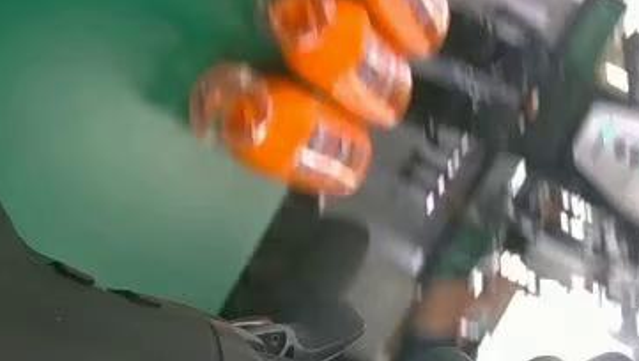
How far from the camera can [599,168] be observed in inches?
59.13

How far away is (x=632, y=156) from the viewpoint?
4.879 ft

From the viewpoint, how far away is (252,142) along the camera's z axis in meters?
0.532

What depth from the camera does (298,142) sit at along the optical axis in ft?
1.848
